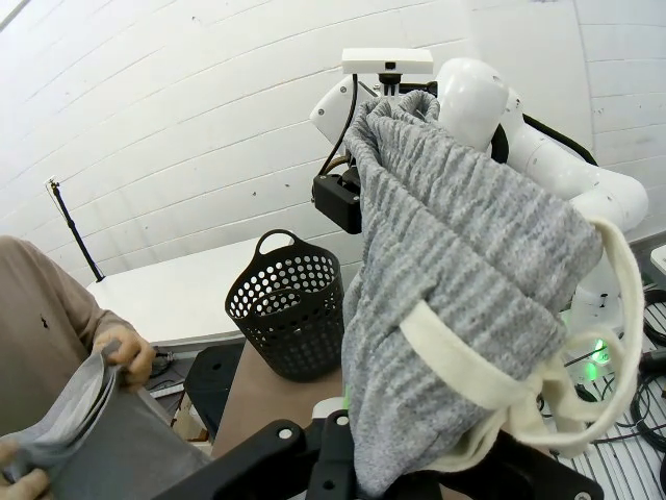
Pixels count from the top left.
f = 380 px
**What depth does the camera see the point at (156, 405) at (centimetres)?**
~181.0 centimetres.

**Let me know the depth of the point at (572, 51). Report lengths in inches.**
~53.7 inches.

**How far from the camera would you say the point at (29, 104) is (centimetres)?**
~160.4 centimetres.

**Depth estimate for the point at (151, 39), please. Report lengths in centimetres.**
~150.1 centimetres.

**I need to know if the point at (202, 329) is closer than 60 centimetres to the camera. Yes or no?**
No.

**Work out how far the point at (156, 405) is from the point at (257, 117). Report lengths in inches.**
~63.5 inches.

